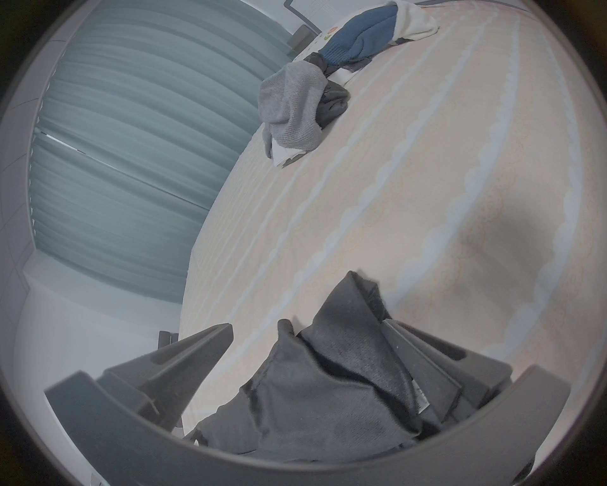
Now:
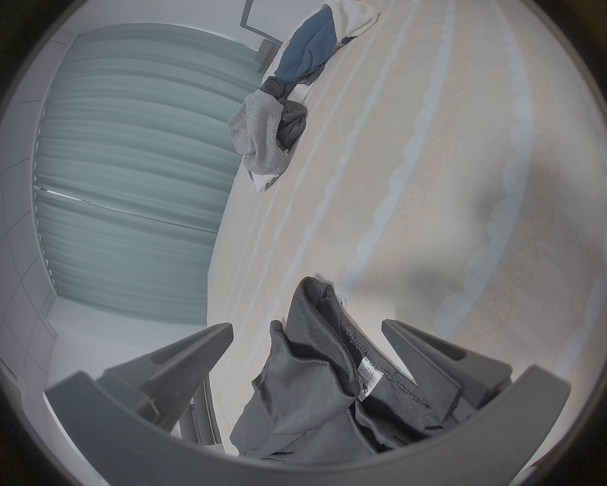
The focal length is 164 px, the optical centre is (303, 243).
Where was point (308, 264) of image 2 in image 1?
[345, 255]
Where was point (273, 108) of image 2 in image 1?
[318, 79]
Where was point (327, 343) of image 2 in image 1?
[373, 357]
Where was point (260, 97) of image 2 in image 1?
[304, 66]
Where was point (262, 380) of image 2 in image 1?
[253, 387]
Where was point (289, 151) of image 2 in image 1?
[323, 129]
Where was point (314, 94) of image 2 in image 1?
[358, 81]
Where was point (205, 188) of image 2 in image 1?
[206, 160]
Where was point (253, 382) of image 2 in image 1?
[242, 387]
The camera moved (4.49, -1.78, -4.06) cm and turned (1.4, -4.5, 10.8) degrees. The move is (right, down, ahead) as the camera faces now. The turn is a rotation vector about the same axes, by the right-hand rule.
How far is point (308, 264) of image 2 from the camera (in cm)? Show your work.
Match in image 1: (345, 255)
Lens distortion: small
Corrected for the turn = (345, 255) rotated by (-1.4, 4.5, -10.8) degrees = (361, 250)
Disparity in x = 361 − 308 = 53 px
Pixels from centre = 361 − 303 = 58 px
Depth = (focal length × move right − pixels from centre × move ahead) / disparity = (164 × 4.49 − 58 × (-4.06)) / 53 = (736.36 − (-235.48)) / 53 = 971.84 / 53 = 18.3 cm
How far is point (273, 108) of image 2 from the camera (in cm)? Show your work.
Match in image 1: (318, 79)
Lens distortion: too large to triangulate
Estimated depth ≈ 24.7 cm
